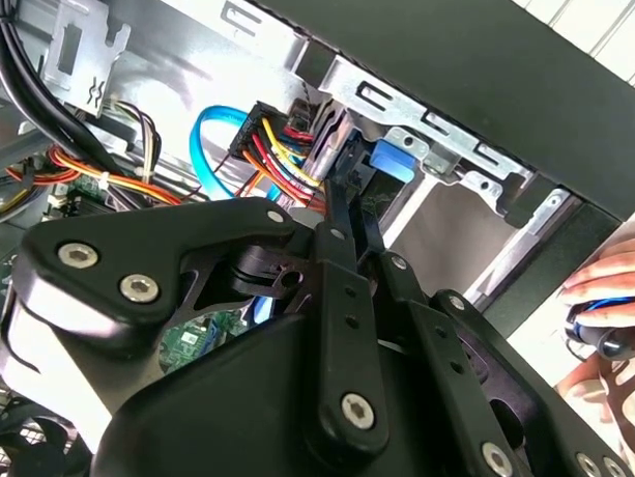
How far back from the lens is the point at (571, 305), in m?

The depth is 0.375 m.

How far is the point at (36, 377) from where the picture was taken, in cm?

I'd say 7.4 cm.

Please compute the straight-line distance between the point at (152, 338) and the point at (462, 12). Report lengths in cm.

Straight line: 11.8 cm.

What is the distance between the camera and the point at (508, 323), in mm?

Looks like 173 mm.

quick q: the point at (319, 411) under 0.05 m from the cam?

No

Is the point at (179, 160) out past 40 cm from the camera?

No

